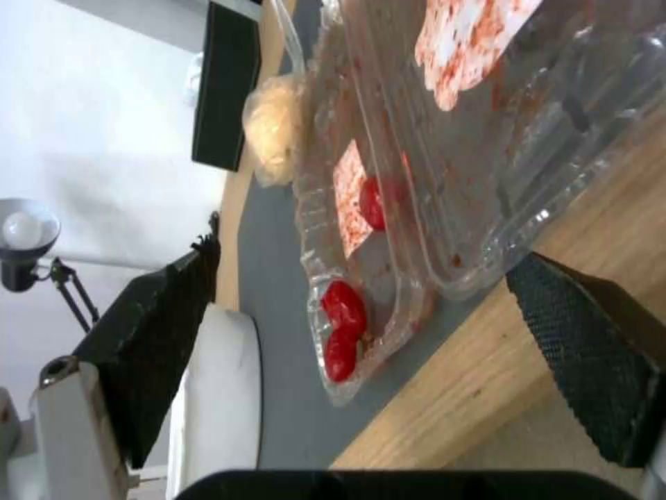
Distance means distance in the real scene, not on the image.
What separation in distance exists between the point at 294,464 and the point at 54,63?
0.74m

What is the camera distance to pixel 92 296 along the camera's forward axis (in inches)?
39.39

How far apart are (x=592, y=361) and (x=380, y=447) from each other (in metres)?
0.15

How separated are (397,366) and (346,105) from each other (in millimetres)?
160

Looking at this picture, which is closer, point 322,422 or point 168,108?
point 322,422

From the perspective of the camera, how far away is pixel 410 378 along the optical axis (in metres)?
0.19

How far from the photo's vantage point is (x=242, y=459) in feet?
1.26

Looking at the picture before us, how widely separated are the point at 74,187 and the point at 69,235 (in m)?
0.14

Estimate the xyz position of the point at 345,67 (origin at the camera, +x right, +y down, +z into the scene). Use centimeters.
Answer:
(1.0, -11.2, 28.4)

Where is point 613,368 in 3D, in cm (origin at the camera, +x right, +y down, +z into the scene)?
(6.3, 2.1, 7.5)

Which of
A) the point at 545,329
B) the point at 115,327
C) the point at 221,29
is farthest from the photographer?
the point at 221,29

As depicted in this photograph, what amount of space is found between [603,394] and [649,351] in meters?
0.01

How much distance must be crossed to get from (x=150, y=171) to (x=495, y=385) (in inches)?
34.94

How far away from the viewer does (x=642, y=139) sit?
0.346 feet

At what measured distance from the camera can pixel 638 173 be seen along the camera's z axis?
106 millimetres

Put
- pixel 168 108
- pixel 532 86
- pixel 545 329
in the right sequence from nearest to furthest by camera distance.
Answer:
pixel 545 329
pixel 532 86
pixel 168 108

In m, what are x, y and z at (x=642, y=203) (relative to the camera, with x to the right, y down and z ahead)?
(0.097, -0.010, 0.105)

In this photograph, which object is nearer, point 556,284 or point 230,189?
point 556,284

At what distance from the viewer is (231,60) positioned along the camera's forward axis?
1.949ft

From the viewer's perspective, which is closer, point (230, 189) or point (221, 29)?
point (221, 29)

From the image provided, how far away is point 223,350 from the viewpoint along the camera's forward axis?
0.40 m

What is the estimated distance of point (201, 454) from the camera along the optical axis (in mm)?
355

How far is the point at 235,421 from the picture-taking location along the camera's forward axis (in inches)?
14.93
